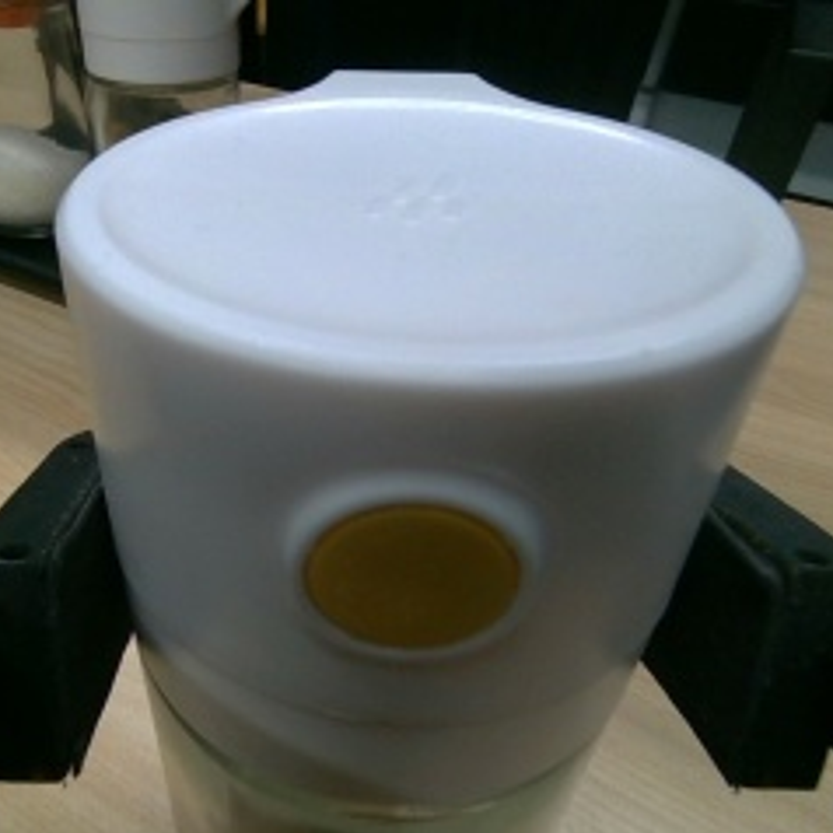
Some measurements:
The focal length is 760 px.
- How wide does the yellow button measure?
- 1.3 cm
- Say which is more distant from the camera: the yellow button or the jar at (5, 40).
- the jar
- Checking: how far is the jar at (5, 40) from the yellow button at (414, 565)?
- 32.4 cm
